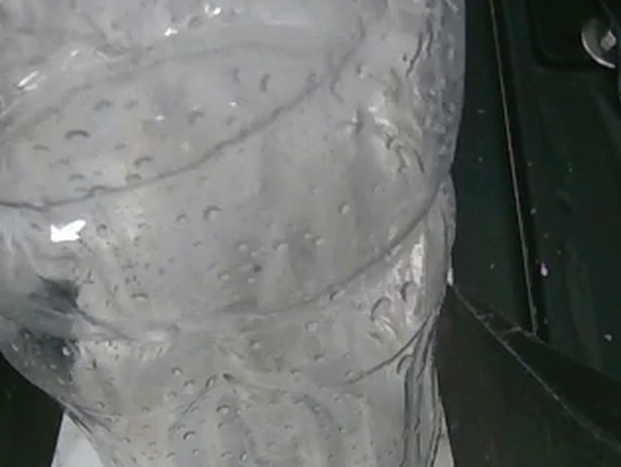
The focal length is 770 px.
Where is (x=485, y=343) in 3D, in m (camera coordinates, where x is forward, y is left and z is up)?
(0.114, -0.025, -0.016)

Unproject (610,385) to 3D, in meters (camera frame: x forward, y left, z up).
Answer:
(0.095, -0.036, -0.018)

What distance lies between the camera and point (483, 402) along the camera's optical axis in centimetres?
11.5

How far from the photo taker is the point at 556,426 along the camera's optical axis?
85mm

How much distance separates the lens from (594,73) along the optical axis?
36.1 cm

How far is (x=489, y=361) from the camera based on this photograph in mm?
111

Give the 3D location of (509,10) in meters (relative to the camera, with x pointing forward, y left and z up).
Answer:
(0.369, -0.095, 0.107)

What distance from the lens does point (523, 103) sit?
35.4cm

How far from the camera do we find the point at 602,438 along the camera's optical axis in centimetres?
7.9

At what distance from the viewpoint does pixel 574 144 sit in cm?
34.9

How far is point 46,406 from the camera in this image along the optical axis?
0.133m

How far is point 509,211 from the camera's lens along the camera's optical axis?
1.121 ft

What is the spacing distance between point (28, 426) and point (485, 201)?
0.254 m
